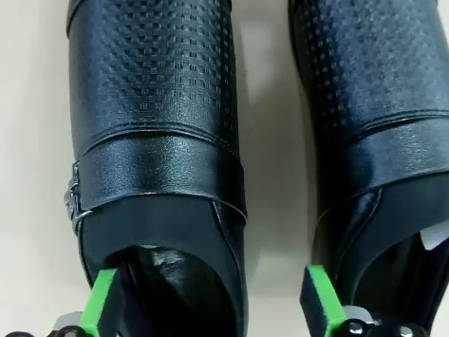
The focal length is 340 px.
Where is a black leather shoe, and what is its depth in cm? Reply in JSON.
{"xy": [156, 194], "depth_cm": 11.5}
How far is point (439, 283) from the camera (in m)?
0.143
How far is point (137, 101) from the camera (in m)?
0.123
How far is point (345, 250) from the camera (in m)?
0.128
